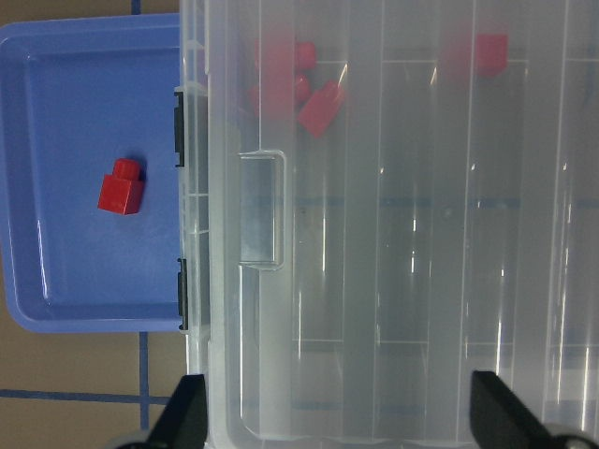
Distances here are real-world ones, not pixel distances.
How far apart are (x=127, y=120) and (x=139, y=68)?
0.057 m

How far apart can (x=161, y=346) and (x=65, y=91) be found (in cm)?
30.5

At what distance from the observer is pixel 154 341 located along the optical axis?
49.7 cm

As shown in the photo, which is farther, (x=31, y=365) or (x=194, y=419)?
(x=31, y=365)

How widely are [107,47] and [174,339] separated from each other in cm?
32.9

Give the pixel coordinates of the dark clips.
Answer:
(181, 117)

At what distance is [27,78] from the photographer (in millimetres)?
473

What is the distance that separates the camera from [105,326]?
47.7cm

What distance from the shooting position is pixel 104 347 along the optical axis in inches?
19.74

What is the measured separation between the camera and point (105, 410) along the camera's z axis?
510mm

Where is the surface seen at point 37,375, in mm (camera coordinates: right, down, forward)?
(-314, 180, 510)

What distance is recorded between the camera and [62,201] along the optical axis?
0.489m

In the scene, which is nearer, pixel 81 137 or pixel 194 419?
pixel 194 419

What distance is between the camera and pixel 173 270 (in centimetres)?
48.9

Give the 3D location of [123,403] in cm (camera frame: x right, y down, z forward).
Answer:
(-21.2, 21.1, 50.7)

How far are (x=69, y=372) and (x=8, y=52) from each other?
0.361 metres

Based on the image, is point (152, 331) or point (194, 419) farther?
point (152, 331)

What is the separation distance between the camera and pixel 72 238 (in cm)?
49.2
